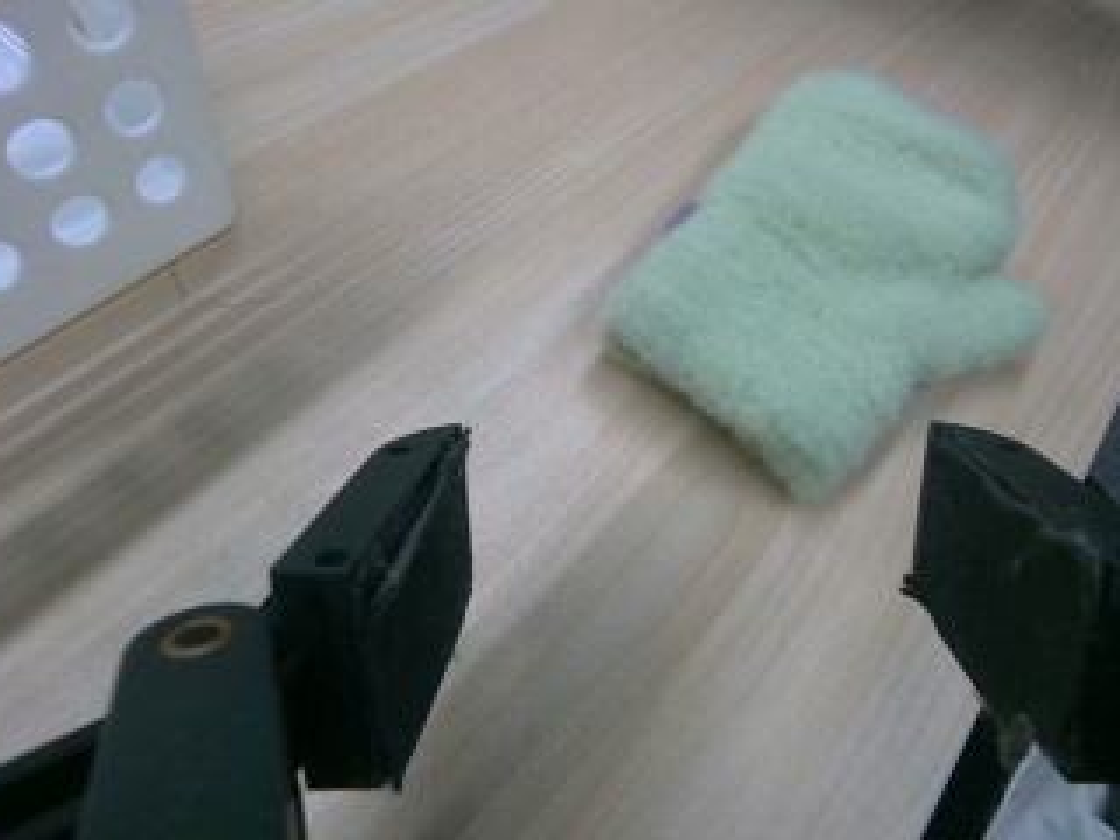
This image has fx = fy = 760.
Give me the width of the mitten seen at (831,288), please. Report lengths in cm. I'd say 7.2 cm.
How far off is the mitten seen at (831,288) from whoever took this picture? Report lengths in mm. The camera is 168 mm from the mitten seen at (831,288).
